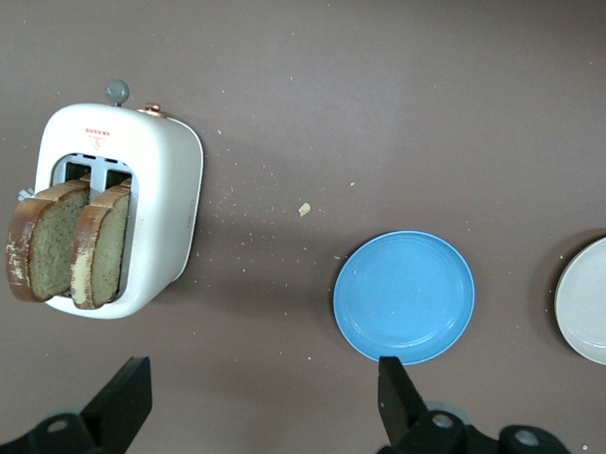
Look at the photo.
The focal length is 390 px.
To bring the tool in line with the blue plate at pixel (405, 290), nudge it right.
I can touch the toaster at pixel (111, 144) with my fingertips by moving 16.4 cm left, 11.6 cm up and 21.8 cm forward.
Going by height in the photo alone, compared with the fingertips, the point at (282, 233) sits higher.
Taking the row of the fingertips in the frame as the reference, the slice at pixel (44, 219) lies above it.
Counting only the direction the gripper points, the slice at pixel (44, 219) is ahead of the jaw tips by 16.8 cm.
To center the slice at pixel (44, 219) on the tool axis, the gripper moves 20.1 cm left and 4.8 cm up.
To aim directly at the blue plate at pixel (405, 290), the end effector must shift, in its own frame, down.
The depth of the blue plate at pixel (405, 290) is 55.4 cm.
